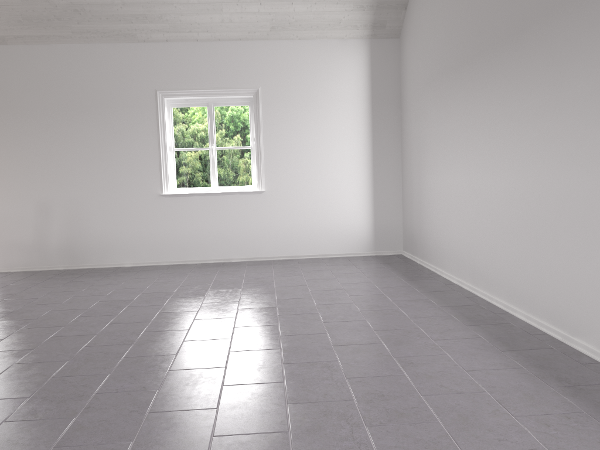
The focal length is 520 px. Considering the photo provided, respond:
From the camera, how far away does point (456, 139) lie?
4569 mm

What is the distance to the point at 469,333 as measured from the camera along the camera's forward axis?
323 centimetres

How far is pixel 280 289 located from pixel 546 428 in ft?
9.55

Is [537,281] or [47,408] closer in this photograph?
[47,408]

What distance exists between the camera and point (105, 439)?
204 centimetres

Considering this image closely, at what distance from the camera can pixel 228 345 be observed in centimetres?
314

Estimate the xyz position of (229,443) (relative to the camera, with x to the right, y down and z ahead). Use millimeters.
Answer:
(-269, 831, 1978)

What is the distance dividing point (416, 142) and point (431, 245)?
1181 millimetres

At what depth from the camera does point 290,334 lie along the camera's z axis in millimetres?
3322

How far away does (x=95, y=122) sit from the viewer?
613cm

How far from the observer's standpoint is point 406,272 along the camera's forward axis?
209 inches

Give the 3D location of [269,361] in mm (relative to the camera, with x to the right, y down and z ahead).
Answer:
(-169, 749, 2856)

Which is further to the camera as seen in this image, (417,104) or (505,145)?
(417,104)

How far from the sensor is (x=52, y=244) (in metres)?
6.22

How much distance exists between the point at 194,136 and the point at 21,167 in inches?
80.3

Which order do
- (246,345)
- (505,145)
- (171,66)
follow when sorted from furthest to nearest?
(171,66) → (505,145) → (246,345)

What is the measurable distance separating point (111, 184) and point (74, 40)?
1.69 meters

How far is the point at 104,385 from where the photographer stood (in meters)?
2.59

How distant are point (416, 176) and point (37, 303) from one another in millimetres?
3992

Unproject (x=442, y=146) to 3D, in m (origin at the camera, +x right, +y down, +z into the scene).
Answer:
(1.35, -0.75, 4.95)

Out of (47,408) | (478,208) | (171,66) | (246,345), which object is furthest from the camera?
(171,66)

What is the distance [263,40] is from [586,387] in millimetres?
5110

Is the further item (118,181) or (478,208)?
(118,181)
